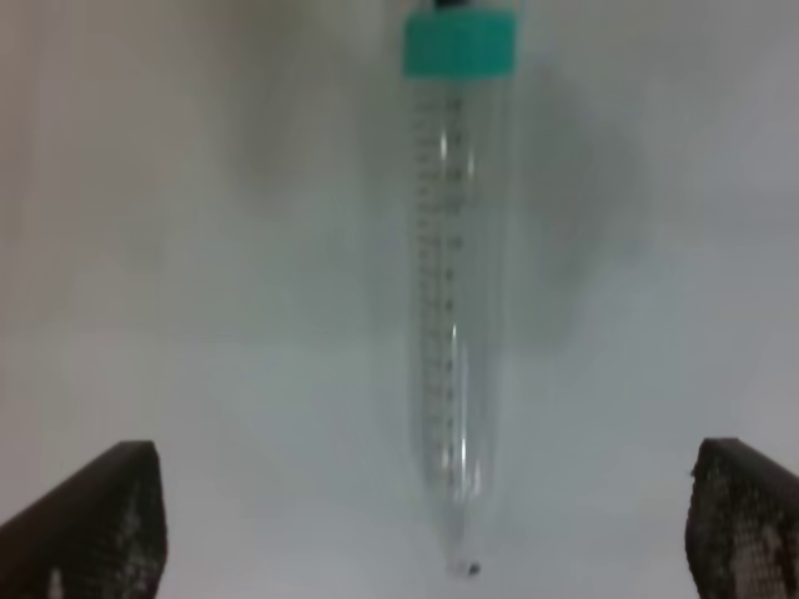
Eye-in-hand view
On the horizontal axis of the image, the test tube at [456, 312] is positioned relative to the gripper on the right.
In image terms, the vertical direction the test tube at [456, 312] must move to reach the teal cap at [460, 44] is up.
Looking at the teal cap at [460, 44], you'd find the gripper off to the left in this shot.
